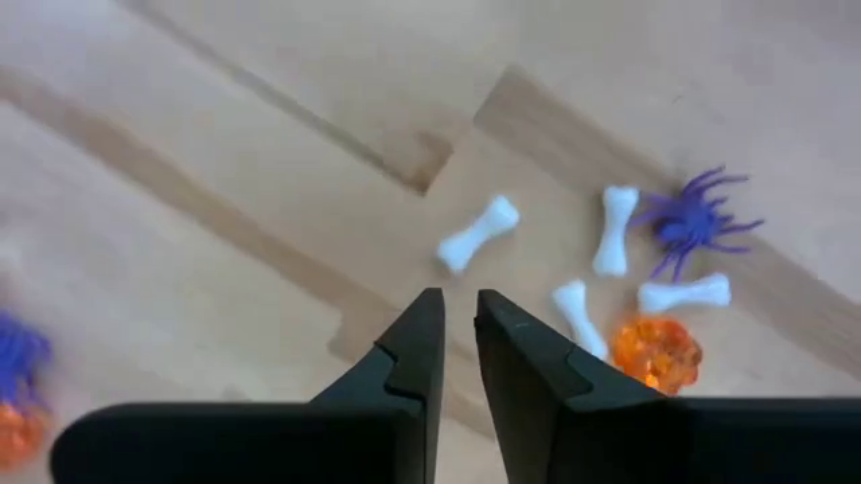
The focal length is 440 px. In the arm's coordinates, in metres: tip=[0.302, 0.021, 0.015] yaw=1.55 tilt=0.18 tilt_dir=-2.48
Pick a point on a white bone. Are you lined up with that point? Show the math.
White bone: pixel (498, 221)
Spot straight below the gripper: (470, 285)
Gap right in the picture ≈ 0.008 m
Gap up in the picture ≈ 0.019 m
Picture right, in the arm's axes = (cos(yaw), sin(yaw)) = (cos(1.55), sin(1.55)) = (0.021, 1.000)
Picture up, in the arm's axes = (-sin(yaw), cos(yaw)) = (-1.000, 0.021)
Move = gap right × picture right + gap up × picture up = 0.008 × (0.021, 1.000) + 0.019 × (-1.000, 0.021) = (-0.019, 0.008) m
New position = tip + move = (0.302, 0.021) + (-0.019, 0.008) = (0.283, 0.029) m
Length of the move = √((-0.019)² + 0.008²) = 0.021 m
Lined up (within 0.02 m)? 0.021 ≥ 0.02, so no
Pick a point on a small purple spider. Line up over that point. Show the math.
Small purple spider: pixel (24, 347)
Spot straight below the gripper: (470, 285)
Gap right in the picture ≈ -0.141 m
Gap up in the picture ≈ -0.023 m
Picture right, in the arm's axes = (cos(yaw), sin(yaw)) = (cos(1.55), sin(1.55)) = (0.021, 1.000)
Picture up, in the arm's axes = (-sin(yaw), cos(yaw)) = (-1.000, 0.021)
Move = gap right × picture right + gap up × picture up = -0.141 × (0.021, 1.000) + (-0.023) × (-1.000, 0.021) = (0.020, -0.141) m
New position = tip + move = (0.302, 0.021) + (0.020, -0.141) = (0.322, -0.120) m
Length of the move = √(0.020² + (-0.141)²) = 0.142 m
Lined up before moving (within 0.02 m)? 0.142 ≥ 0.02, so no
